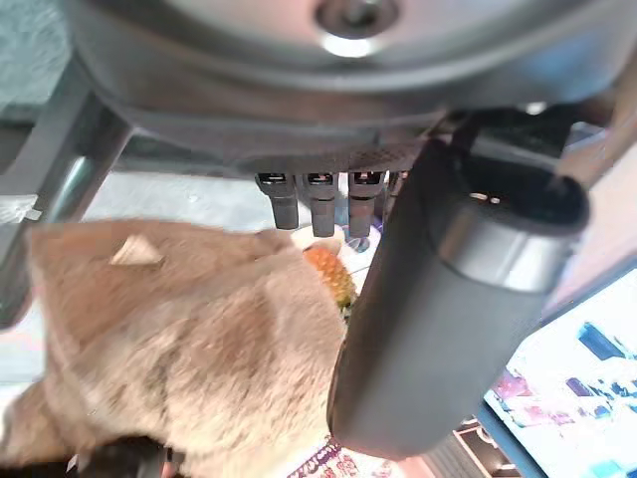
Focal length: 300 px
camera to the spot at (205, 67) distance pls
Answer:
About 5 cm from the camera.
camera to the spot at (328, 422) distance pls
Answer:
About 10 cm from the camera.
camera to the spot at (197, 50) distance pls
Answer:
About 4 cm from the camera.
